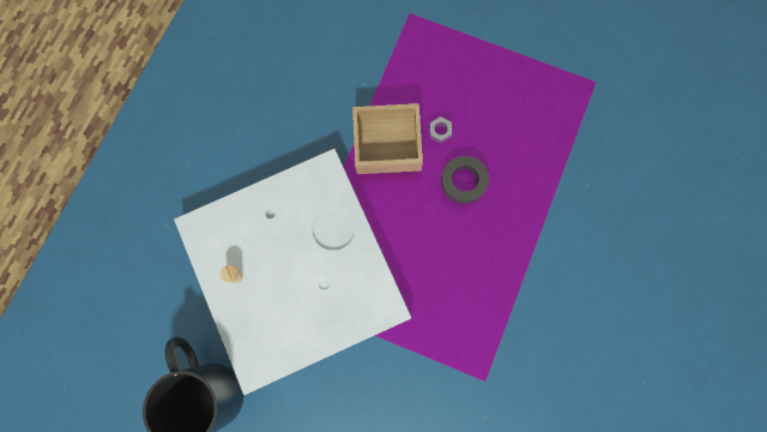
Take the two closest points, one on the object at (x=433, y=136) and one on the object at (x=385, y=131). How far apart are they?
1.3 cm
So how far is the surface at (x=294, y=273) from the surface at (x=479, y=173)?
24.5 cm
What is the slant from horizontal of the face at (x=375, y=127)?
0 degrees
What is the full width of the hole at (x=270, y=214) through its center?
1.1 cm
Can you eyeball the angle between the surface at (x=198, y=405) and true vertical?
90 degrees
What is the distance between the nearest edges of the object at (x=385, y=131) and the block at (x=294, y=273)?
1.3 cm
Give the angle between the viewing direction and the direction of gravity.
10 degrees
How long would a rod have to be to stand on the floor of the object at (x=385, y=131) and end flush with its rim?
3.6 cm
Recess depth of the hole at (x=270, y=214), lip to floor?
0.9 cm
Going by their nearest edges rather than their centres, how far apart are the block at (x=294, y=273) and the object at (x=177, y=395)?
0.7 cm
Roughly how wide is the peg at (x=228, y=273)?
1.8 cm
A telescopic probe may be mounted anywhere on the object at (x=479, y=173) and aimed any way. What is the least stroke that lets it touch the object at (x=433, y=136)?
2.7 cm
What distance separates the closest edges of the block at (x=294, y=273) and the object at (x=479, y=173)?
9.9 cm
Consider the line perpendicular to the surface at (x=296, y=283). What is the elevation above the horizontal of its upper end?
90 degrees
